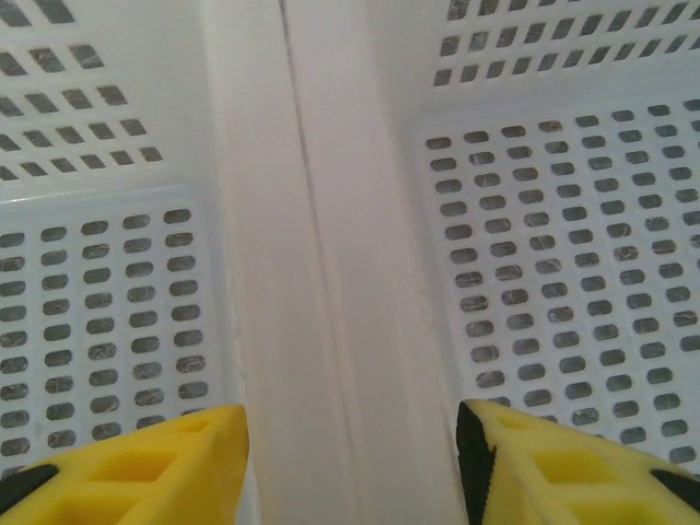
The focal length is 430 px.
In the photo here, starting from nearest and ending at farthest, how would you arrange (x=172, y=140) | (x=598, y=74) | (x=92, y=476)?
(x=92, y=476), (x=172, y=140), (x=598, y=74)

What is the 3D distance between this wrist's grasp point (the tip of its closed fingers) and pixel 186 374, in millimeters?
87

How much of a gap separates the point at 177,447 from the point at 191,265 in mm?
104

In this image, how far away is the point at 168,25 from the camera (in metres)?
0.113

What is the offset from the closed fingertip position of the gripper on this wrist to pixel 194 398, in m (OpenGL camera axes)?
(-0.056, -0.014, -0.062)

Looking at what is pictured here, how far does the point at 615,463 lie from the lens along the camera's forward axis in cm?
6.4

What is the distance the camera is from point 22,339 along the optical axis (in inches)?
6.23

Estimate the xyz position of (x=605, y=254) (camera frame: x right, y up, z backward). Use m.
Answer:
(0.100, 0.004, -0.164)

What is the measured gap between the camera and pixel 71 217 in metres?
0.166

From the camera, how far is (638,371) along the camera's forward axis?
15.7 cm

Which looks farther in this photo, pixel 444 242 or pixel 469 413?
pixel 444 242

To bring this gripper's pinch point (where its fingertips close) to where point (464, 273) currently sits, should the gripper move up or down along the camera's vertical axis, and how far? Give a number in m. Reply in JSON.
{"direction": "up", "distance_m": 0.031}

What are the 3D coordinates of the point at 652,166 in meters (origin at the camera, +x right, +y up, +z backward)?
(0.124, 0.039, -0.171)

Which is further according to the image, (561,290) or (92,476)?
(561,290)

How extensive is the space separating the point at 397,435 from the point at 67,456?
0.056 metres

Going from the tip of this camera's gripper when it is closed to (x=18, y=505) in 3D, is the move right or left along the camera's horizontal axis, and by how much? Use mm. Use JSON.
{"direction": "left", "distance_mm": 44}

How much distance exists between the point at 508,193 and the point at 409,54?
64mm

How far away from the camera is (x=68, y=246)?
165 mm

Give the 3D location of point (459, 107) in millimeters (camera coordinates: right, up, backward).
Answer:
(46, 62, -170)

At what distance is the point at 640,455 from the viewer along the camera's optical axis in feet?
0.217

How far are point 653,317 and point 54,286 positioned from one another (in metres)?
0.228

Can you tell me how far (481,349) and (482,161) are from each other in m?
0.073

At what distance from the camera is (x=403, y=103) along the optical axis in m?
0.165

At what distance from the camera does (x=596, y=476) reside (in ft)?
0.214

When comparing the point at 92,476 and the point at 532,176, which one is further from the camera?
the point at 532,176

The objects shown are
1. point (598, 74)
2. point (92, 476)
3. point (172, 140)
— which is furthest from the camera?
point (598, 74)
